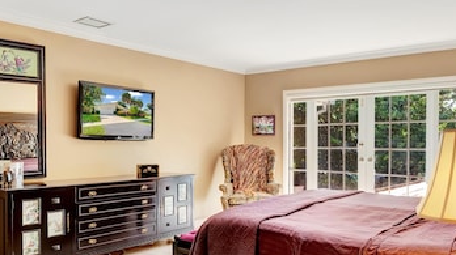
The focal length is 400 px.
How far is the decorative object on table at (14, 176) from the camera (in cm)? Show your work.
Opposite edges: (12, 160), (12, 189)
True size ≈ 25.4 cm
Apparent size = 189 − 160 = 29 px
Distance from the camera = focal length × true size / apparent size = 400 × 25.4 / 29 = 350.3 cm
